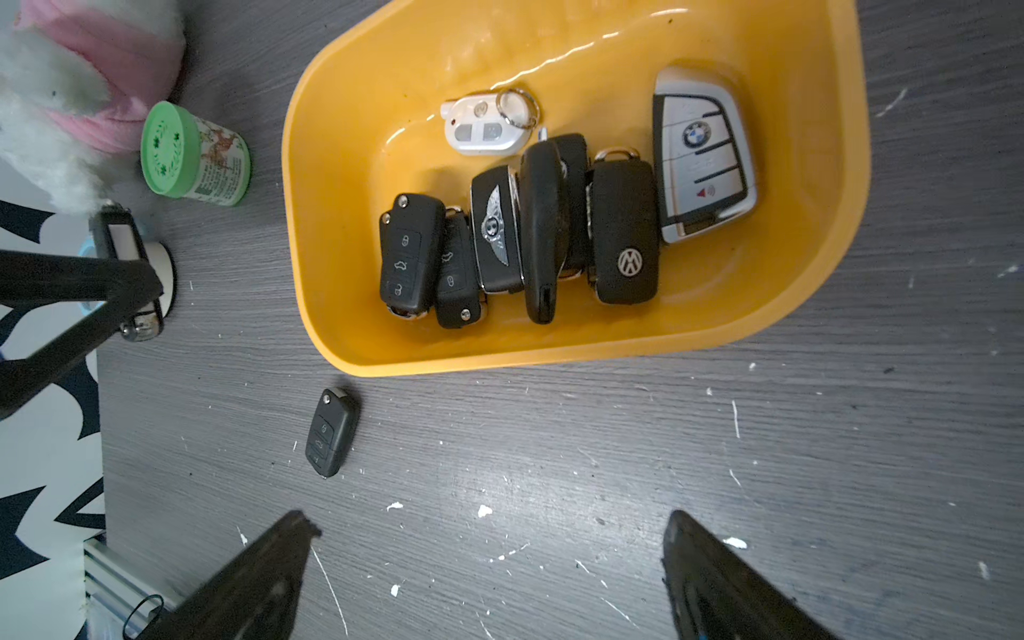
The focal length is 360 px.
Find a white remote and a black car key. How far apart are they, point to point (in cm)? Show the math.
White remote: pixel (702, 150), depth ≈ 15.7 cm
Black car key: pixel (332, 430), depth ≈ 27.6 cm
Difference across the image ≈ 26.2 cm
Depth difference = 27.6 − 15.7 = 11.9 cm
Total distance = √(difference across the image² + depth difference²) = √(26.2² + 11.9²) = 28.8 cm
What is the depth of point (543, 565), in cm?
22.1
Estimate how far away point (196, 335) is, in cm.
39.3
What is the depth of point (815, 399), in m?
0.159
